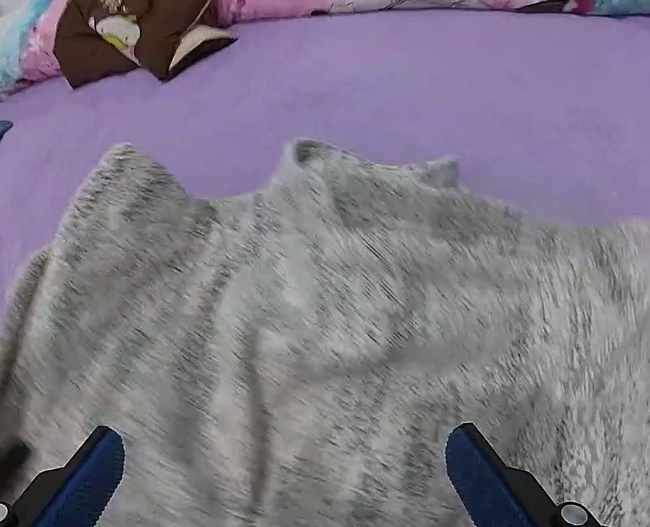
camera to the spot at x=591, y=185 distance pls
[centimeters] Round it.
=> About 35 cm.
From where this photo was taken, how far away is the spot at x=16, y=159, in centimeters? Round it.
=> 68 cm, roughly.
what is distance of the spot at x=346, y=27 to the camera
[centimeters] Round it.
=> 59 cm or so.
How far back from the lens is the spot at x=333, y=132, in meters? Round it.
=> Depth: 0.46 m.
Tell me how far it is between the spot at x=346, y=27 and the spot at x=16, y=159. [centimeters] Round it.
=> They're about 72 cm apart.
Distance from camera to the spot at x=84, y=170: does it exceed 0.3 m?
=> Yes.
